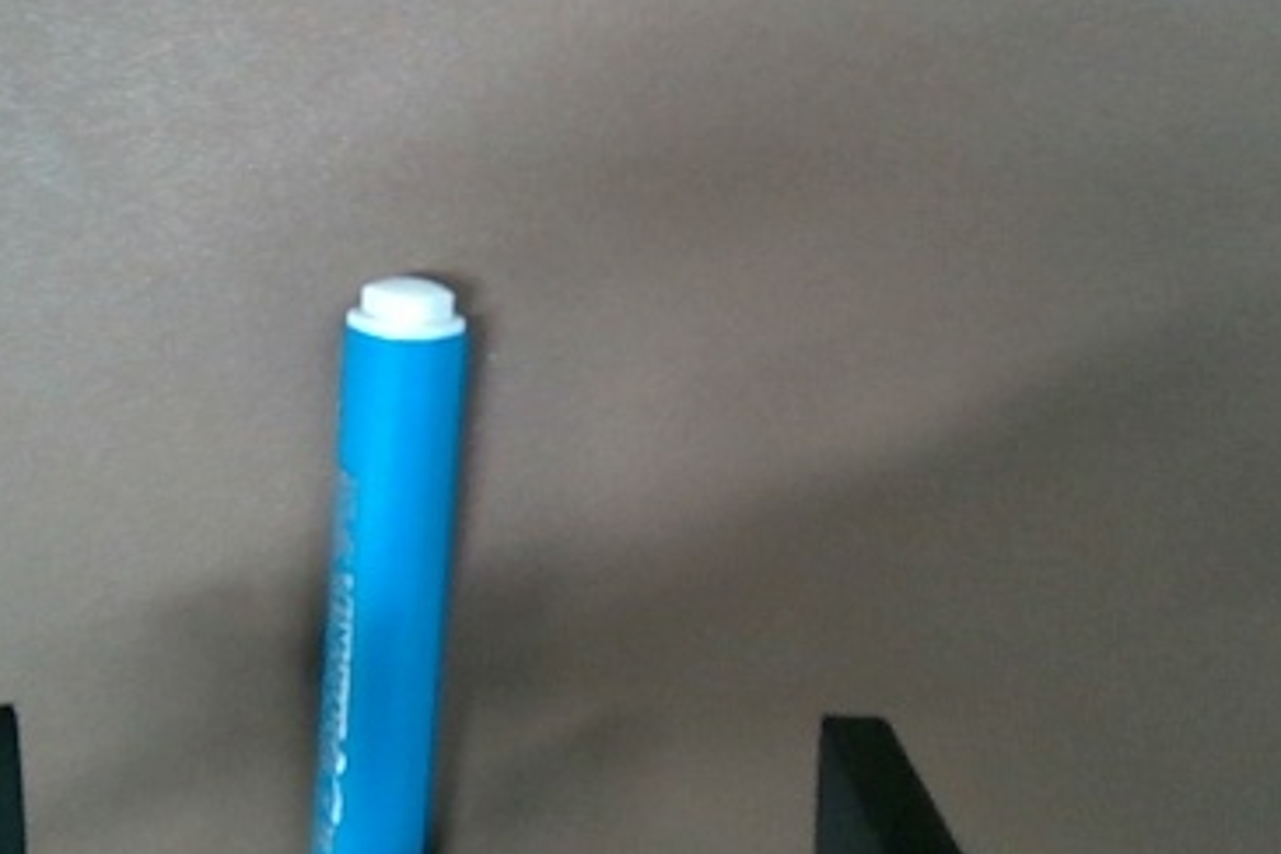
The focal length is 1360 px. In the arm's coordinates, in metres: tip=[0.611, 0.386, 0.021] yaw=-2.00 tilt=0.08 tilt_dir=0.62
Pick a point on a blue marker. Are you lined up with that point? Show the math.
Blue marker: pixel (400, 334)
Spot straight below the gripper: (452, 683)
Offset right in the picture ≈ -0.006 m
Offset up in the picture ≈ 0.049 m
Picture right, in the arm's axes = (cos(yaw), sin(yaw)) = (cos(-2.00), sin(-2.00)) = (-0.416, -0.909)
Picture up, in the arm's axes = (-sin(yaw), cos(yaw)) = (0.909, -0.416)
Move = offset right · picture right + offset up · picture up = -0.006 · (-0.416, -0.909) + 0.049 · (0.909, -0.416) = (0.047, -0.015) m
Target = tip + move = (0.611, 0.386) + (0.047, -0.015) = (0.658, 0.371) m
Length of the move = √(0.047² + (-0.015)²) = 0.049 m
Lined up (within 0.02 m)? 0.049 ≥ 0.02, so no
